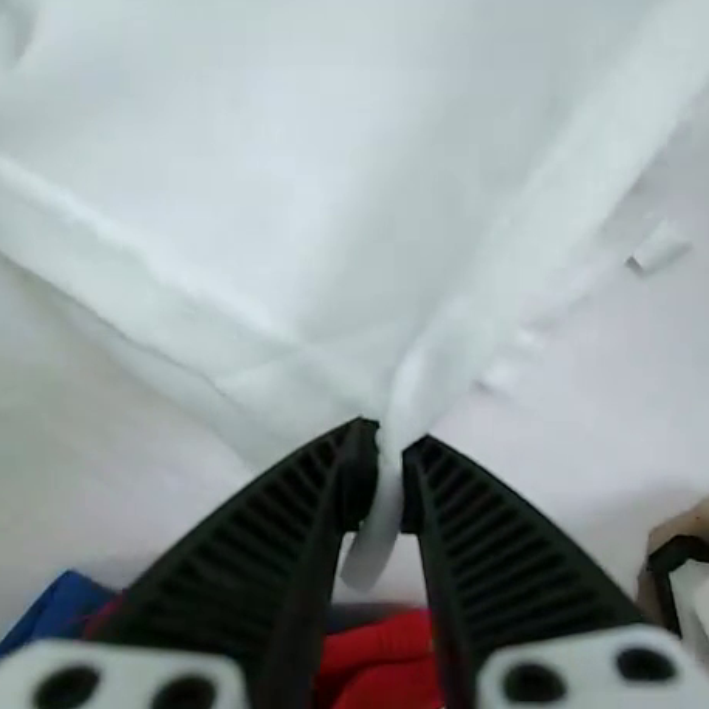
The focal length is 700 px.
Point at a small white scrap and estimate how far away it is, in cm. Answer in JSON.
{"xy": [655, 250], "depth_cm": 18.7}
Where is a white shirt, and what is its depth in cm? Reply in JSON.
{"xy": [313, 157], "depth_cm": 17.1}
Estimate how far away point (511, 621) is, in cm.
8.6
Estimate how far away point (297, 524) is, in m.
0.103
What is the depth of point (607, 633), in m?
0.080
